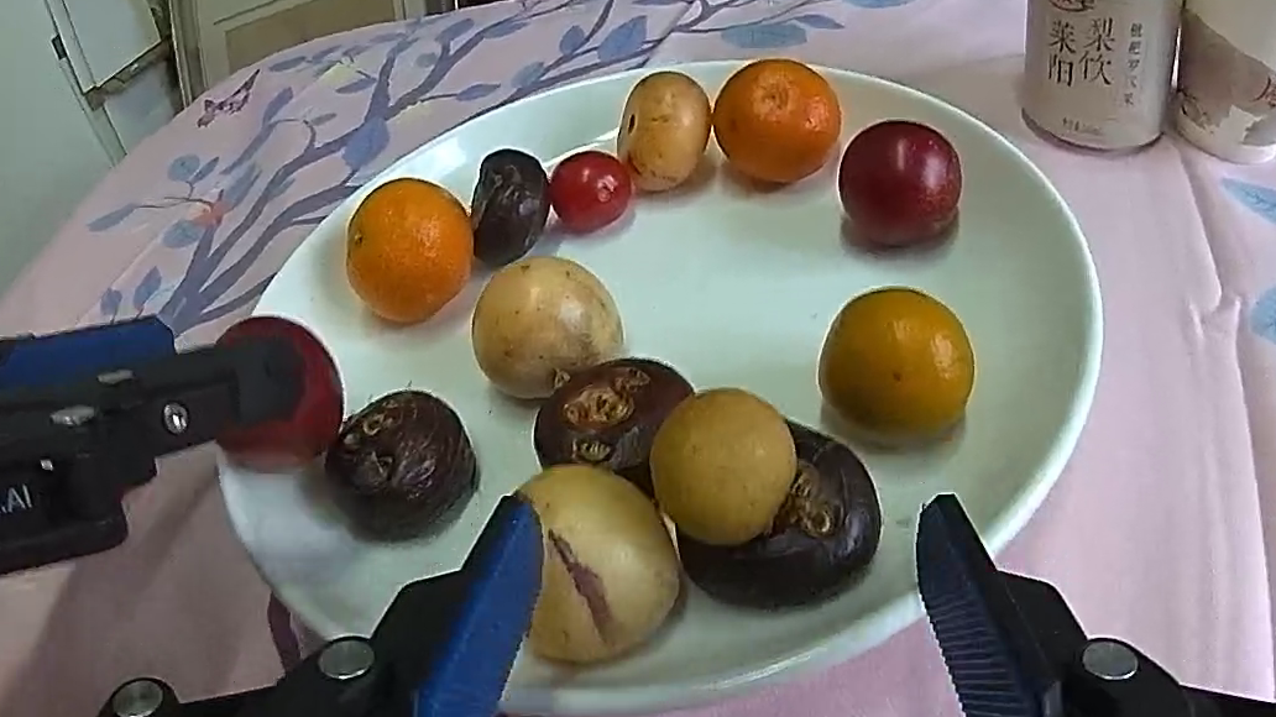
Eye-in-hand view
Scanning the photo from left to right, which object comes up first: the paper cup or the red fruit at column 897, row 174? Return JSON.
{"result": "the red fruit"}
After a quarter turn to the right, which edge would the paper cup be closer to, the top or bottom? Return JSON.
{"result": "bottom"}
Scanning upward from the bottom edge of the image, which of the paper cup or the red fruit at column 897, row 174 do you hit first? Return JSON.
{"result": "the red fruit"}
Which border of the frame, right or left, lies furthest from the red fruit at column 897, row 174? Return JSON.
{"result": "left"}
